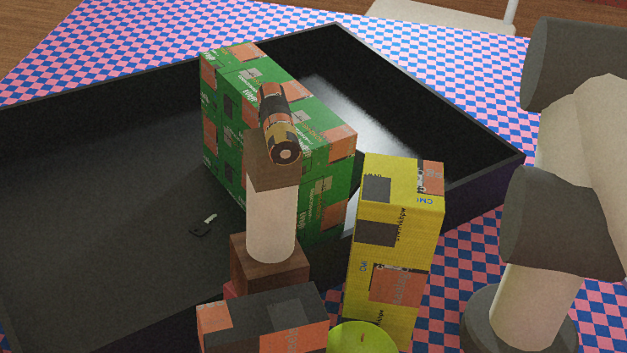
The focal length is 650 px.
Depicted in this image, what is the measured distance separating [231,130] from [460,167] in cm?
33.1

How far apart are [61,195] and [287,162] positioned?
1.541ft

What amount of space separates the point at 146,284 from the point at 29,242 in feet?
0.492

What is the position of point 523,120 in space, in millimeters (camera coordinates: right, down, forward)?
(321, -85, 993)

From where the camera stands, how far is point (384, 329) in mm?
639

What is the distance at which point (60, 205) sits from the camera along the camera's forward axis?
0.777 m

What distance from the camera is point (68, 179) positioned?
0.813 m

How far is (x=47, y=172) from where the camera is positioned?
2.693ft

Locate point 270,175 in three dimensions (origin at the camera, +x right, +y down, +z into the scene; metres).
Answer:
(-0.029, -0.001, 0.445)

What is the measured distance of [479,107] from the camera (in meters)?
1.012

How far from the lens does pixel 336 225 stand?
0.726m

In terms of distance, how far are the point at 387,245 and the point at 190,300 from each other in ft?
0.611

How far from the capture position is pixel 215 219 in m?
0.777

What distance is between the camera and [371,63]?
98.9 cm

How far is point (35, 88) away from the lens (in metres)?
0.968

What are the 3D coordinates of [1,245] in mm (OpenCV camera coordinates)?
(-349, 77, 722)
